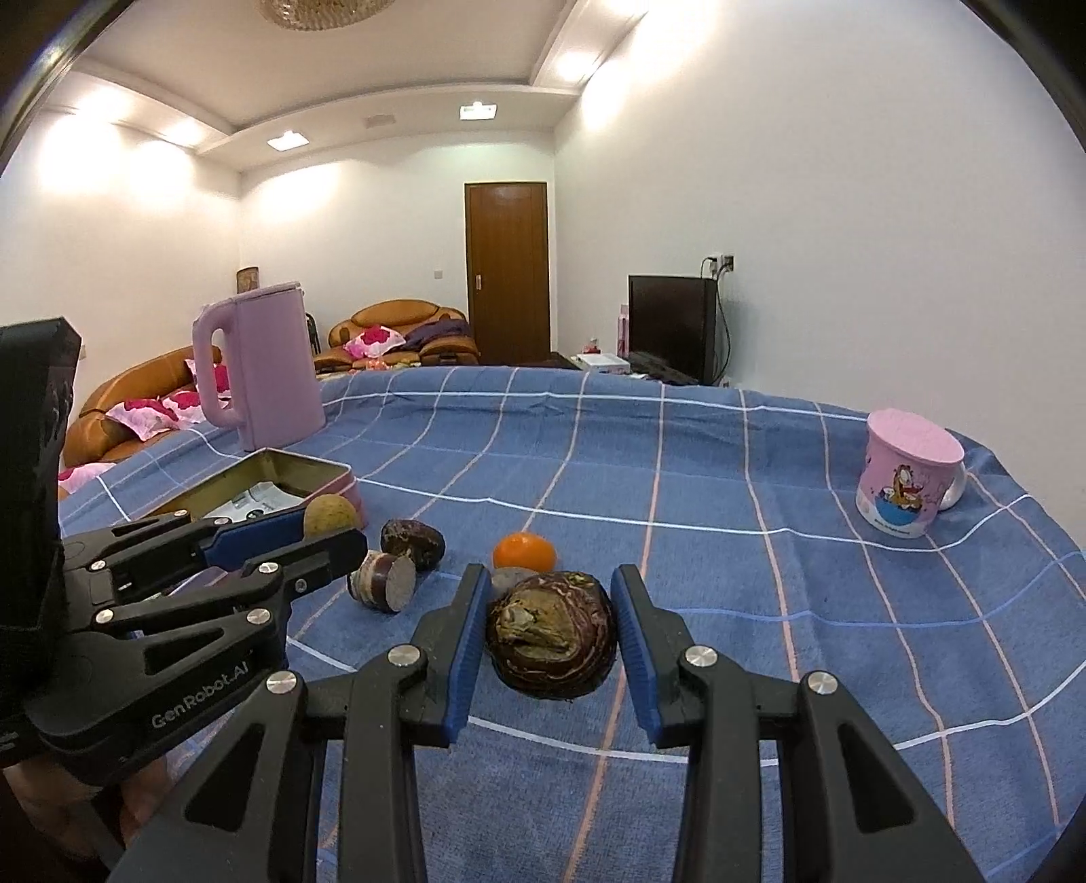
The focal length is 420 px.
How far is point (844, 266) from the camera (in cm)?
88.0
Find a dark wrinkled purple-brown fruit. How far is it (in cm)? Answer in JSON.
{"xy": [552, 633], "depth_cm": 9.8}
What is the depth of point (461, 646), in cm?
8.3
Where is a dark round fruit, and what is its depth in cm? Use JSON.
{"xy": [408, 538], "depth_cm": 24.4}
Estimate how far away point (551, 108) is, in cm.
289.5
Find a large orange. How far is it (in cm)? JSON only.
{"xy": [522, 550], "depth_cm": 23.7}
